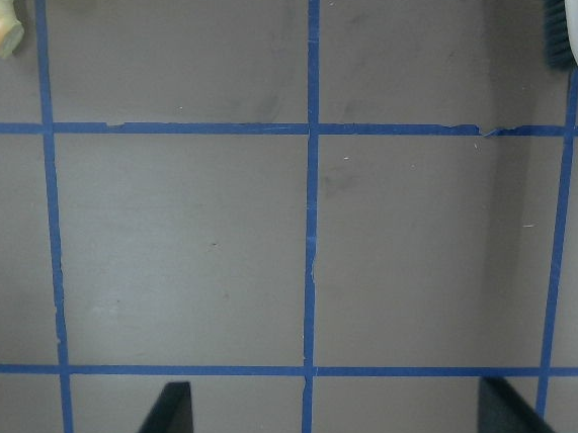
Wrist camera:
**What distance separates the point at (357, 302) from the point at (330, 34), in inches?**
10.0 inches.

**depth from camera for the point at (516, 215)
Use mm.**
442 millimeters.

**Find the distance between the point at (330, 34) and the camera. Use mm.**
419 millimeters.

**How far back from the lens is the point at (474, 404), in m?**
0.475 meters.

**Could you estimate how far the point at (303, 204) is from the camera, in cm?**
44.5 centimeters.

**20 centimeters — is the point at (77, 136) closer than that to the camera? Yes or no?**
No.

